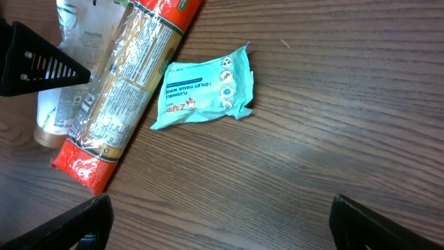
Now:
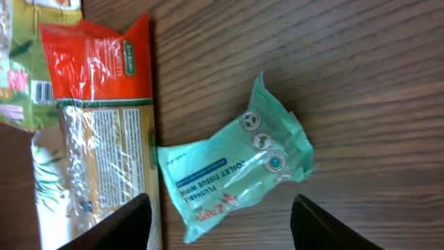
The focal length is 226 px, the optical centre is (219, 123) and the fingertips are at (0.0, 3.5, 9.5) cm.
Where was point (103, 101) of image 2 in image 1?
[156, 14]
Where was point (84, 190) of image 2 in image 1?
[116, 58]
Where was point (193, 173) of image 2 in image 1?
[180, 81]
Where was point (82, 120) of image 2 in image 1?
[140, 18]
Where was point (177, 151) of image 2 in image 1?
[179, 65]
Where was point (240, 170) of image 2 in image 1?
[205, 87]
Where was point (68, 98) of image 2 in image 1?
[140, 3]
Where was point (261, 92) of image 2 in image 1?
[242, 50]
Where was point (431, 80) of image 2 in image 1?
[341, 97]
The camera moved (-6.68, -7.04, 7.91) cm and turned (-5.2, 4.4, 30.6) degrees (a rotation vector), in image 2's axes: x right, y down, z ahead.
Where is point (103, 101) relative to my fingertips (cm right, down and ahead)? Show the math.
Same point in image 1: (156, 14)
Lens distortion: small
Corrected for the turn = (156, 14) rotated by (5.2, -4.4, -30.6) degrees = (78, 41)
Disparity in y = 41 - 101 = -60 px
Pixels from centre = 41 - 123 = -82 px
Depth = (focal length * move down - pixels from centre * move ahead) / disparity = (226 * (-7.04) - (-82) * 7.91) / (-60) = (-1591.04 - (-648.62)) / (-60) = -942.42 / (-60) = 15.7 cm
Right of the camera ≈ -8.2 cm
Down from the camera ≈ -1.6 cm
Offset = (right, down, depth) - fingertips = (-8.2, -1.6, 15.7) - (0.0, 3.5, 9.5) = (-8.2, -5.1, 6.2) cm
If I closed now, would that point be between the fingertips? no
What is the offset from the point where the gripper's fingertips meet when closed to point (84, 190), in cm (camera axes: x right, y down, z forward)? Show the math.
Same point in image 1: (116, 58)
Lens distortion: small
Corrected for the turn = (116, 58) rotated by (5.2, -4.4, -30.6) degrees = (67, 104)
Disparity in y = 104 - 190 = -86 px
Pixels from centre = 104 - 123 = -19 px
Depth = (focal length * move down - pixels from centre * move ahead) / disparity = (226 * (-7.04) - (-19) * 7.91) / (-86) = (-1591.04 - (-150.29)) / (-86) = -1440.75 / (-86) = 16.8 cm
Right of the camera = (x - centre x) * depth / focal length = (84 - 219) * 16.8 / 226 = -10.0 cm
Down from the camera = (y - centre y) * depth / focal length = (190 - 123) * 16.8 / 226 = 5.0 cm
Offset = (right, down, depth) - fingertips = (-10.0, 5.0, 16.8) - (0.0, 3.5, 9.5) = (-10.0, 1.5, 7.3) cm
If I closed now, would that point be between the fingertips? no
